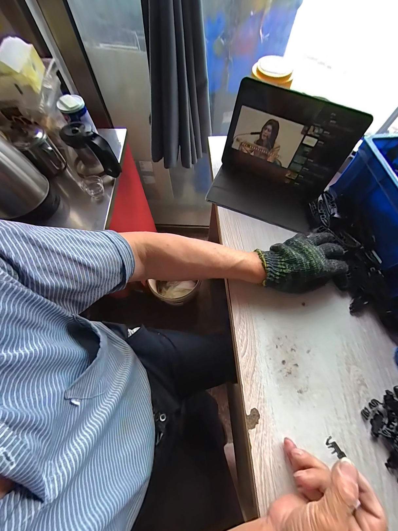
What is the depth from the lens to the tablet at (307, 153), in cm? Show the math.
Edge pixels: (239, 85), (369, 127)
Actual span across the view: about 30.2 cm
Span in pixels = sqrt((369 - 239)^2 + (127 - 85)^2) = 137 px
Focal length: about 190 px
Depth = focal length * actual span / span in pixels = 190 * 30.2 / 137 = 41.9 cm
